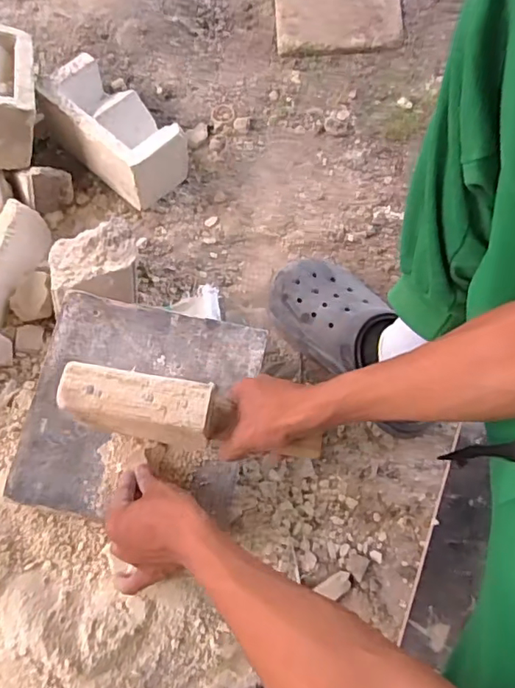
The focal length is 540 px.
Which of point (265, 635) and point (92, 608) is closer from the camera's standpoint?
point (265, 635)

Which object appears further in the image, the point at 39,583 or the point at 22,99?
the point at 22,99

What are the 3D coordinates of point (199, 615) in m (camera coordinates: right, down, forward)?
(-0.061, 0.282, 0.566)

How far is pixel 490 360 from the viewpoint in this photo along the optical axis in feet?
1.26

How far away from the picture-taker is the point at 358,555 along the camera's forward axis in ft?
2.09

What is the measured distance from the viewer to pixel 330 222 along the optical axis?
78.8 centimetres

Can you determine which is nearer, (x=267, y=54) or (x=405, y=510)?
(x=405, y=510)

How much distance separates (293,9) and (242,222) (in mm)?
365

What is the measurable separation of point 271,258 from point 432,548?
0.43m

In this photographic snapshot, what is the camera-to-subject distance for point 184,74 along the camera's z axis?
34.82 inches

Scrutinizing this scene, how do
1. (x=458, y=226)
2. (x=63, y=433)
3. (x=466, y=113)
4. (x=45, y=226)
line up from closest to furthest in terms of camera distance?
(x=466, y=113) → (x=458, y=226) → (x=63, y=433) → (x=45, y=226)

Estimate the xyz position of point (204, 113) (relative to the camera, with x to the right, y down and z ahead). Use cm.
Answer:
(-8.2, -35.9, 84.8)

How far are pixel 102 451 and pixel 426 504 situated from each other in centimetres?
38.3

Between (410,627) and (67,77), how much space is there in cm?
79.3

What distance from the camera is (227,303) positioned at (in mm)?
742

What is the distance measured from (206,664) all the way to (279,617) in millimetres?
270

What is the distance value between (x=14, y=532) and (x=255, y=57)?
0.77m

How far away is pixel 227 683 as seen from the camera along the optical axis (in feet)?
1.83

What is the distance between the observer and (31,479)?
1.912 ft

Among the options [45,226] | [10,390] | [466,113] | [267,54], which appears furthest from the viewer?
[267,54]

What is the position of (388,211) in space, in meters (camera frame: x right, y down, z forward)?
(0.191, -0.193, 0.790)

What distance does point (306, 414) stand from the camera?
47.9cm

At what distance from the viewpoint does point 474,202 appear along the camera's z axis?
42.4cm
